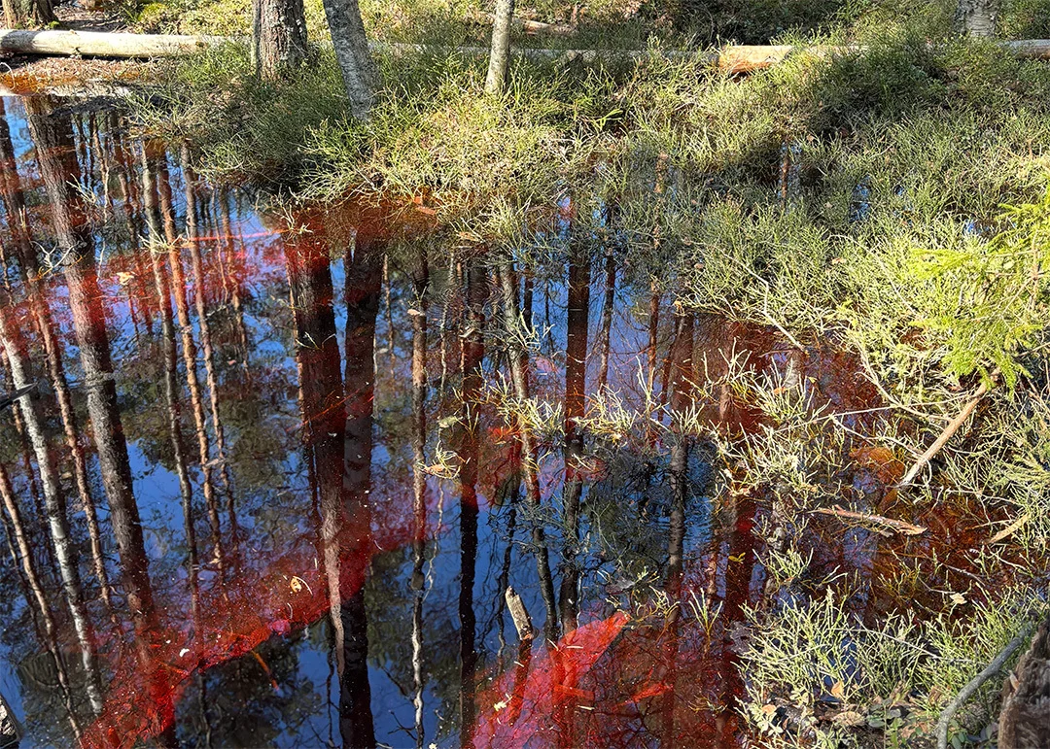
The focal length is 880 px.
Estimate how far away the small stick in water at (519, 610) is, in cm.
370.9
